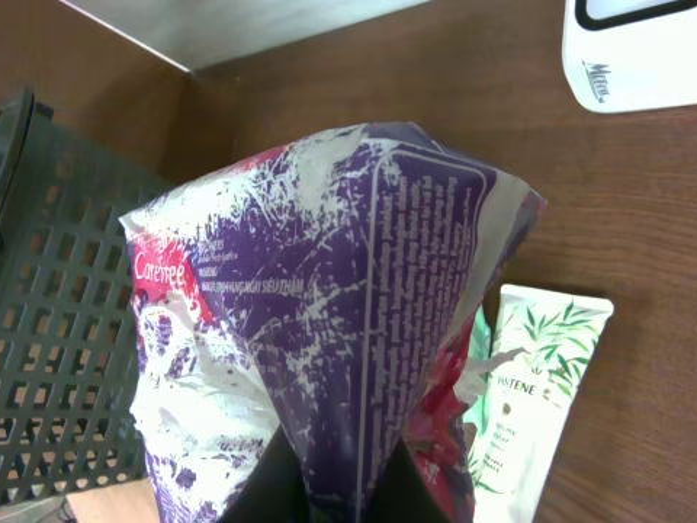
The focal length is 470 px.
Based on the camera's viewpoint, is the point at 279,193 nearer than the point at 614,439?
Yes

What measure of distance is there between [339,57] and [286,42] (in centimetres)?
13.9

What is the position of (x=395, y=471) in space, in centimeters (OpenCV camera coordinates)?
(0.7, 3.0, 6.8)

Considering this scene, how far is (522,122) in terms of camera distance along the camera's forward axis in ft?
1.255

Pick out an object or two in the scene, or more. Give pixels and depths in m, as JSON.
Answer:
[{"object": "packet", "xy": [333, 291], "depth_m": 0.069}, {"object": "scanner", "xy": [659, 53], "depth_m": 0.276}]

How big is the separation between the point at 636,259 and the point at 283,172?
29.2 centimetres

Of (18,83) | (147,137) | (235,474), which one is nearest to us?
(235,474)

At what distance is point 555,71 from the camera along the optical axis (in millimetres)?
375

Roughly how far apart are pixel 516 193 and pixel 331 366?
0.041 metres

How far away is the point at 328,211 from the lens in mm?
72

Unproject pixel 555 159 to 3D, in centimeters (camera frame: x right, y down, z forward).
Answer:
(15.4, -7.6, 35.6)

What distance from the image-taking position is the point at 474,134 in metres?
0.412

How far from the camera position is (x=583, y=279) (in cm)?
32.1

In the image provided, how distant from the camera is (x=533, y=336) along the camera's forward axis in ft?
1.008

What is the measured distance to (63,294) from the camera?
0.432 m

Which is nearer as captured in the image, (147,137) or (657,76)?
(657,76)

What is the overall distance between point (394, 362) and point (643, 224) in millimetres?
301

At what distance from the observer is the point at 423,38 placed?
48.6cm
